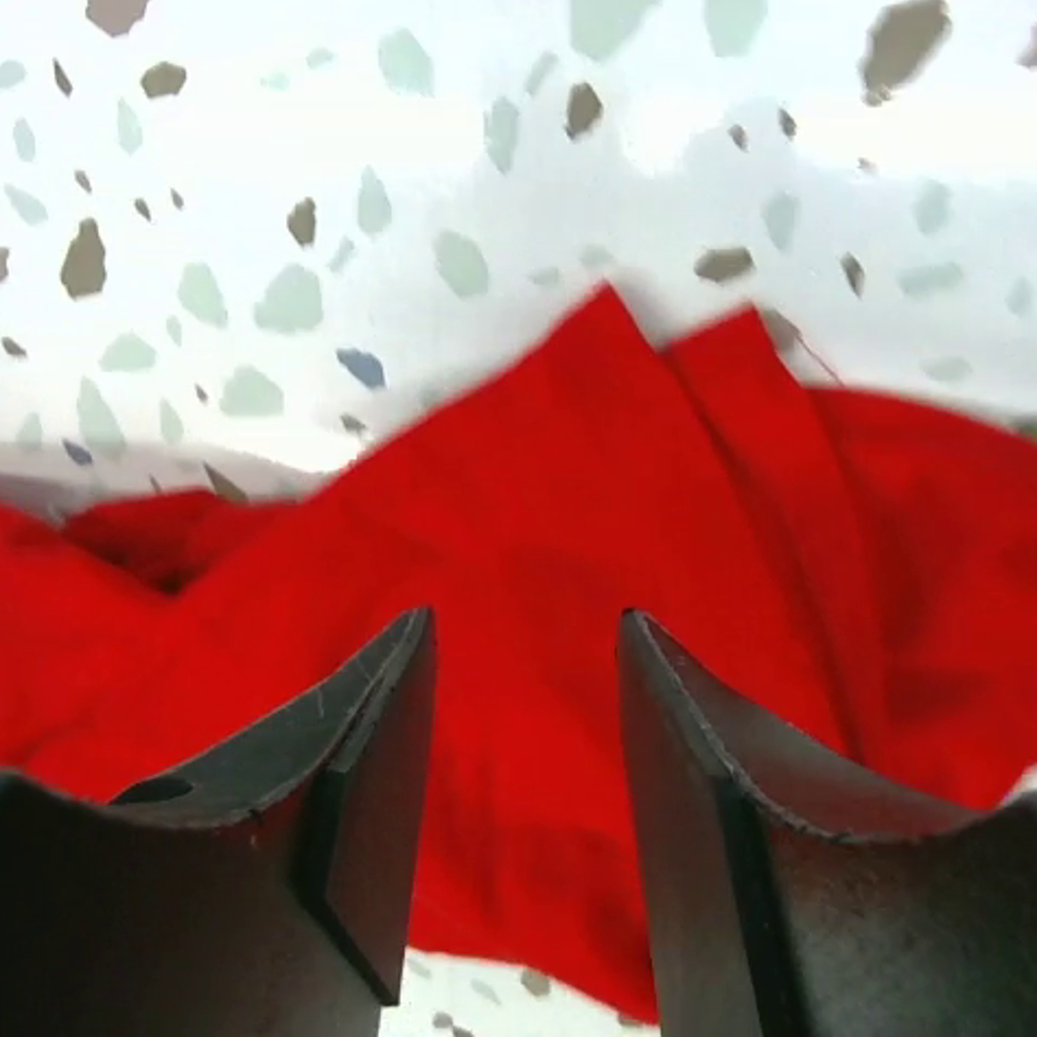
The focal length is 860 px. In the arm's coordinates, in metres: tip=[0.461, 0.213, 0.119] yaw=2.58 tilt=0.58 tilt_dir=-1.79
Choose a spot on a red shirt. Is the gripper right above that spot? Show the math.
Red shirt: at (733, 537)
Where the gripper would land: (598, 489)
Gap right in the image ≈ 0.036 m
Gap up in the image ≈ -0.010 m
Image right, in the arm's axes = (cos(yaw), sin(yaw)) = (cos(2.58), sin(2.58)) = (-0.846, 0.533)
Image up, in the arm's axes = (-sin(yaw), cos(yaw)) = (-0.533, -0.846)
Move = gap right × image right + gap up × image up = 0.036 × (-0.846, 0.533) + (-0.010) × (-0.533, -0.846) = (-0.025, 0.028) m
Target = tip + move = (0.461, 0.213) + (-0.025, 0.028) = (0.436, 0.241) m
Length of the move = √((-0.025)² + 0.028²) = 0.038 m
Lined up (within 0.02 m)? 0.038 ≥ 0.02, so no
